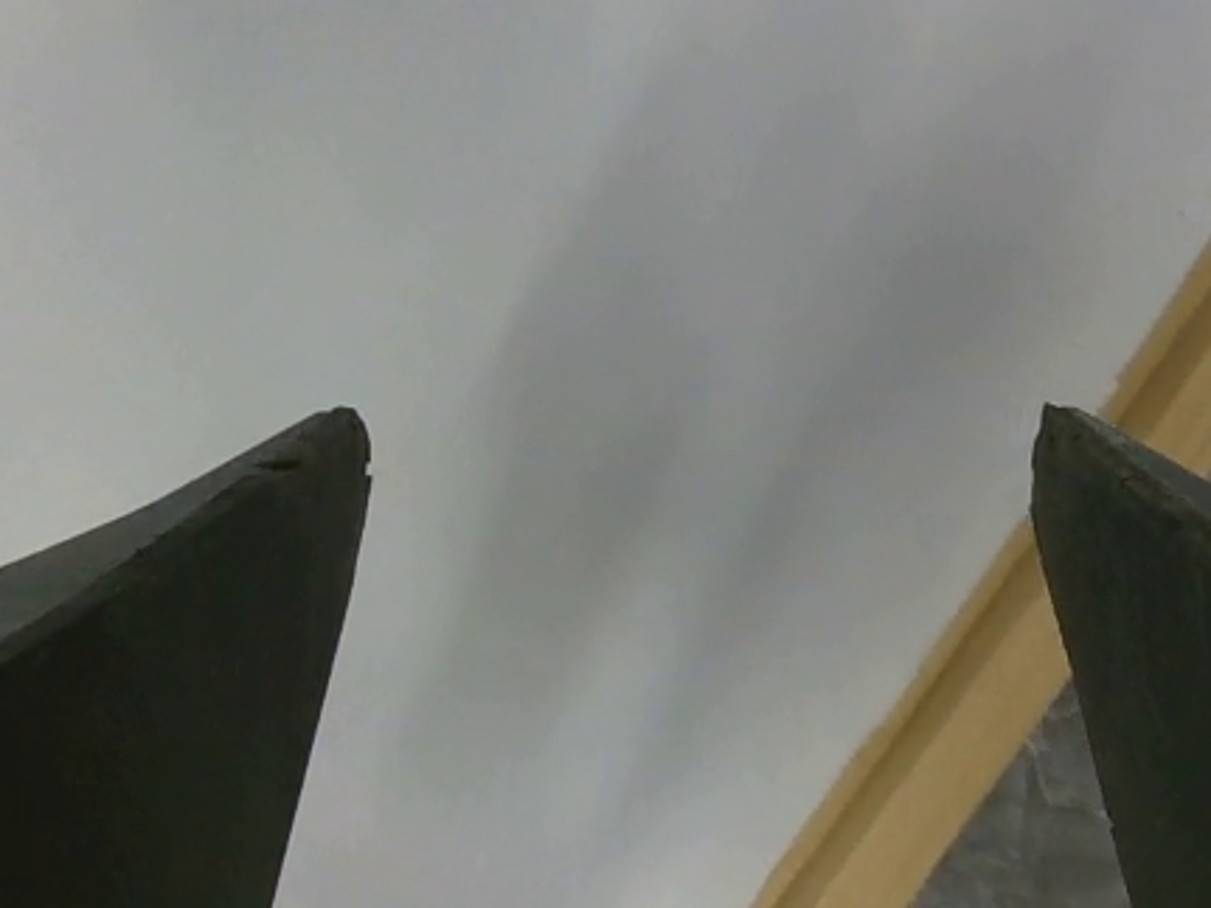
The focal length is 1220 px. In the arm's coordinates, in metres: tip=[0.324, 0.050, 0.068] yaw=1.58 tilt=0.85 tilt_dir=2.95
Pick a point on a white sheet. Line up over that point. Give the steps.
White sheet: at (591, 37)
Going straight down, the gripper lands at: (620, 375)
Offset right in the picture ≈ -0.004 m
Offset up in the picture ≈ 0.057 m
Picture right, in the arm's axes = (cos(yaw), sin(yaw)) = (cos(1.58), sin(1.58)) = (-0.009, 1.000)
Picture up, in the arm's axes = (-sin(yaw), cos(yaw)) = (-1.000, -0.009)
Move = offset right × picture right + offset up × picture up = -0.004 × (-0.009, 1.000) + 0.057 × (-1.000, -0.009) = (-0.057, -0.005) m
Goal = tip + move = (0.324, 0.050) + (-0.057, -0.005) = (0.267, 0.045) m
Distance to move = √((-0.057)² + (-0.005)²) = 0.057 m
Lined up to begin with (within 0.02 m)? 0.057 ≥ 0.02, so no
